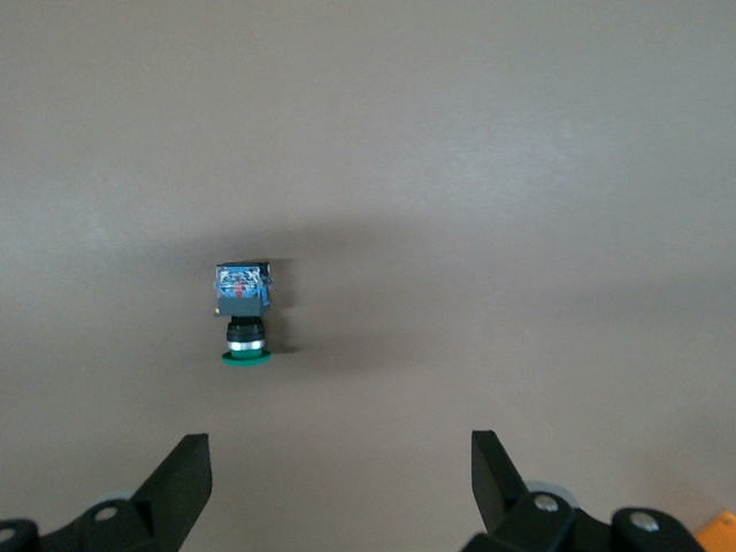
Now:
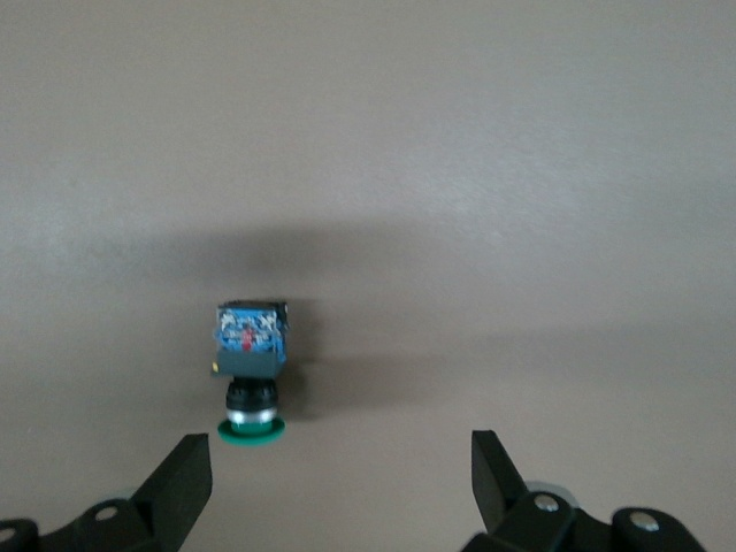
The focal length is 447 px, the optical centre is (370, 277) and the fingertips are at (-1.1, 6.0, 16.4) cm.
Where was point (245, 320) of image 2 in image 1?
[237, 274]
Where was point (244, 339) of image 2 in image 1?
[237, 288]
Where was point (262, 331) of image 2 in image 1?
[249, 282]
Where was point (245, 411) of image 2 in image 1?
[240, 341]
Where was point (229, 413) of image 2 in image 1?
[229, 344]
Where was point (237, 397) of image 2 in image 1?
[234, 331]
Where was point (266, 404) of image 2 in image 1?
[256, 336]
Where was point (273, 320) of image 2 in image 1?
[257, 273]
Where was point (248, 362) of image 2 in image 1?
[241, 305]
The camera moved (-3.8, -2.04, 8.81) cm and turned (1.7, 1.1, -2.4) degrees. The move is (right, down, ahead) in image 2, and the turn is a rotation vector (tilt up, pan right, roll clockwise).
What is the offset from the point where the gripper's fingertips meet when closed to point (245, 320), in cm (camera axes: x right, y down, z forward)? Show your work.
Same point in image 1: (237, 274)
Lens distortion: small
Without the rotation = (237, 274) rotated by (-1.7, -1.1, 2.4) degrees = (228, 282)
Disparity in y = 282 - 320 = -38 px
Pixels from centre = 282 - 277 = 5 px
Depth = (focal length * move down - pixels from centre * move ahead) / disparity = (447 * (-2.04) - 5 * 8.81) / (-38) = (-911.88 - 44.05) / (-38) = -955.93 / (-38) = 25.2 cm
Right of the camera = (x - centre x) * depth / focal length = (245 - 370) * 25.2 / 447 = -7.0 cm
Down from the camera = (y - centre y) * depth / focal length = (320 - 277) * 25.2 / 447 = 2.4 cm
From the fingertips = (right, down, depth) - fingertips = (-7.0, 2.4, 25.2) - (-1.1, 6.0, 16.4) = (-5.9, -3.6, 8.8) cm
Would closing now pinch that exact spot? no
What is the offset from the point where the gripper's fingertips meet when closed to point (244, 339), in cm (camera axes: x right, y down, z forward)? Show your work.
Same point in image 1: (237, 288)
Lens distortion: small
Without the rotation = (237, 288) rotated by (-1.7, -1.1, 2.4) degrees = (227, 296)
Disparity in y = 296 - 339 = -43 px
Pixels from centre = 296 - 277 = 19 px
Depth = (focal length * move down - pixels from centre * move ahead) / disparity = (447 * (-2.04) - 19 * 8.81) / (-43) = (-911.88 - 167.39) / (-43) = -1079.27 / (-43) = 25.1 cm
Right of the camera = (x - centre x) * depth / focal length = (244 - 370) * 25.1 / 447 = -7.1 cm
Down from the camera = (y - centre y) * depth / focal length = (339 - 277) * 25.1 / 447 = 3.5 cm
From the fingertips = (right, down, depth) - fingertips = (-7.1, 3.5, 25.1) - (-1.1, 6.0, 16.4) = (-6.0, -2.5, 8.7) cm
Would closing now pinch that exact spot? no
